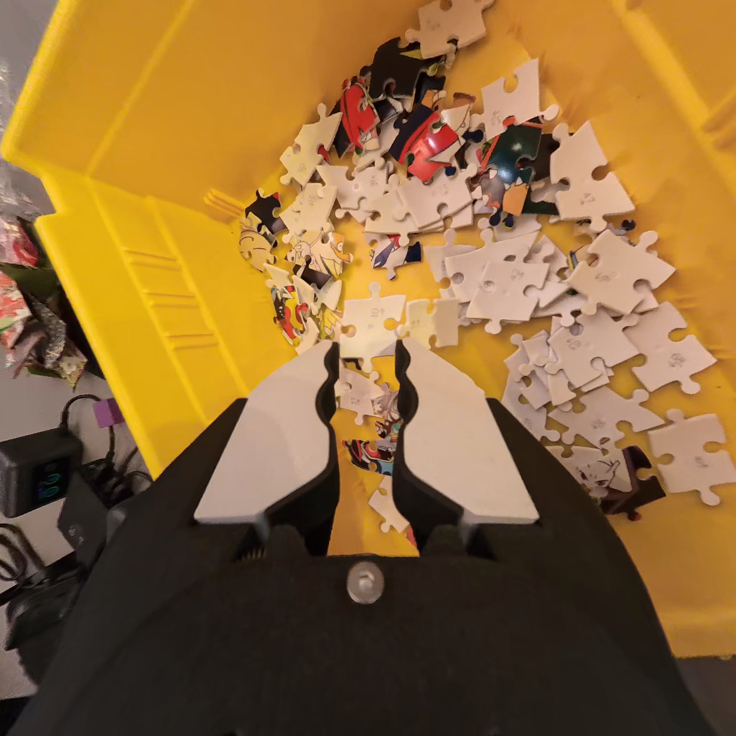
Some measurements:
Where along the depth axis is the spot at pixel (12, 137), counting from the camera? Measure in mm. 124mm
distance from camera to the spot at pixel (570, 426)? Measure in mm. 148mm
the spot at pixel (334, 540) further from lens than the spot at pixel (350, 350)
True or false? true
